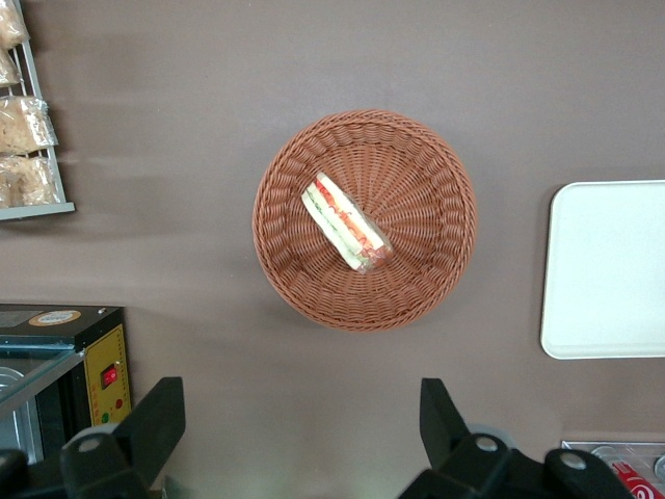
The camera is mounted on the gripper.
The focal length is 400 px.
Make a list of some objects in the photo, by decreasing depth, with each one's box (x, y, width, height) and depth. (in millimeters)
1. white rectangular tray: [541, 181, 124, 178], 593 mm
2. brown wicker basket: [252, 110, 224, 222], 554 mm
3. gray wire rack: [0, 0, 75, 220], 538 mm
4. packaged bread: [0, 156, 60, 50], 534 mm
5. packaged bread: [0, 167, 21, 42], 532 mm
6. packaged bread: [0, 96, 57, 59], 519 mm
7. black and yellow machine: [0, 305, 132, 158], 476 mm
8. wrapped sandwich: [301, 173, 93, 100], 471 mm

